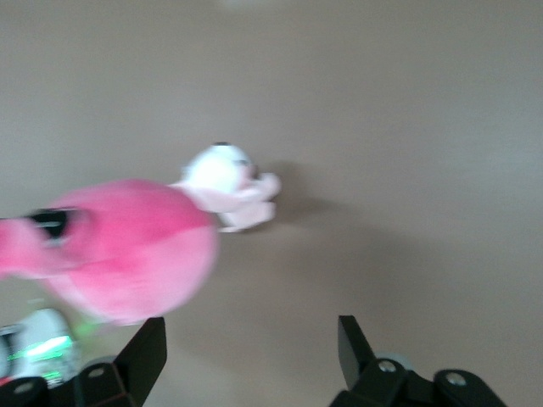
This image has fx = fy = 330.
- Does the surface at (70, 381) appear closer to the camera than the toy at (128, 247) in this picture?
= Yes
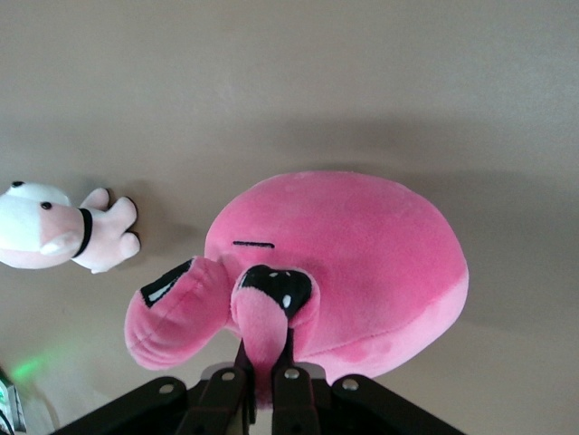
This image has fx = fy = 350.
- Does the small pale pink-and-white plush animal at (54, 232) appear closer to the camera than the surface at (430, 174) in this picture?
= No
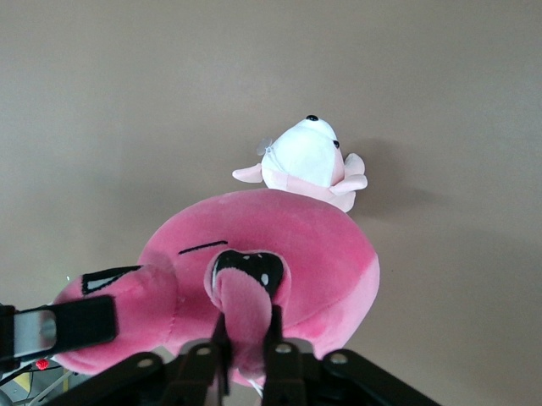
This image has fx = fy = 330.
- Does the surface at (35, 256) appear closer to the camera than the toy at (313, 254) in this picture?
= No
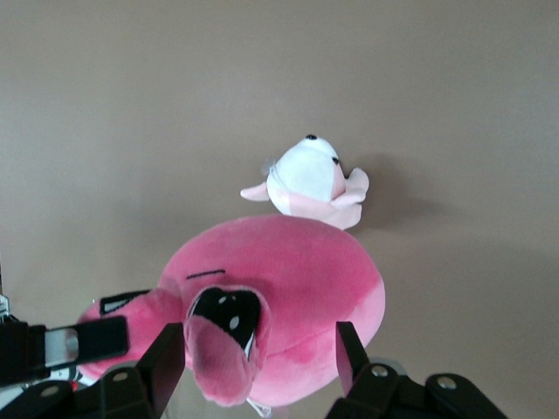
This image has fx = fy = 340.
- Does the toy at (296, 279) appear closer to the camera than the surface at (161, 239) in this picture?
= Yes
